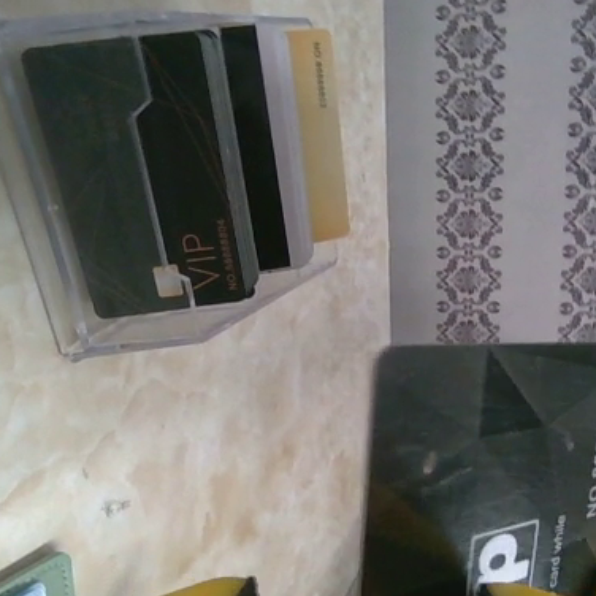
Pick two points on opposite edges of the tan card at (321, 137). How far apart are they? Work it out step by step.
Actual span ≈ 8.4 cm
Endpoints: (308, 29), (334, 239)
Span in the image = √((334 − 308)² + (239 − 29)²) = 212 px
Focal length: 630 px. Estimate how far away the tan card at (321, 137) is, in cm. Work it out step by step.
Distance = focal length × actual span ÷ span in the image = 630 × 8.4 ÷ 212 = 25.0 cm
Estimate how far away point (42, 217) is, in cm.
20.6
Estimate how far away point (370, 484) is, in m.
0.085
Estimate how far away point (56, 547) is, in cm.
21.9
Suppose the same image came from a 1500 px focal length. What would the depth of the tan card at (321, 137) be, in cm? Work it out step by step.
Distance = focal length × actual span ÷ span in the image = 1500 × 8.4 ÷ 212 = 59.4 cm
